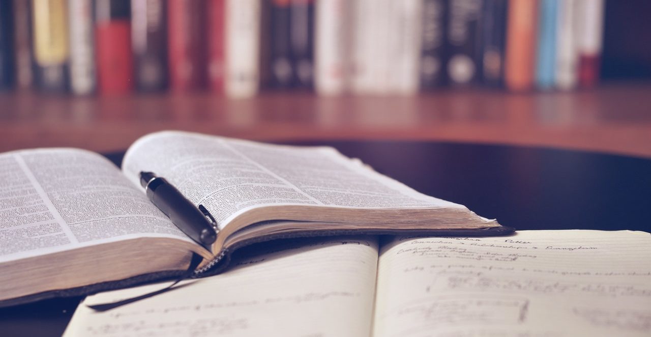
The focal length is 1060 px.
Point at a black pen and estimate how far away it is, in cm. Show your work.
Position in the image: (180, 209)
Edge pixels: (140, 172), (214, 240)
Span in pixels = √((214 - 140)² + (240 - 172)²) = 100 px
True span ≈ 5.1 cm
Depth = focal length · true span / span in pixels = 1060 · 5.1 / 100 = 54.1 cm
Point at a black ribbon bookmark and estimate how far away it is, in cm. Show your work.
Position in the image: (153, 293)
Edge pixels: (95, 310), (202, 259)
Span in pixels = √((202 - 95)² + (310 - 259)²) = 119 px
True span ≈ 5.7 cm
Depth = focal length · true span / span in pixels = 1060 · 5.7 / 119 = 50.8 cm
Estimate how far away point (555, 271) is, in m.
0.501
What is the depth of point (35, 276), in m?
0.490
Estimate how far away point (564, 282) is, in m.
0.489
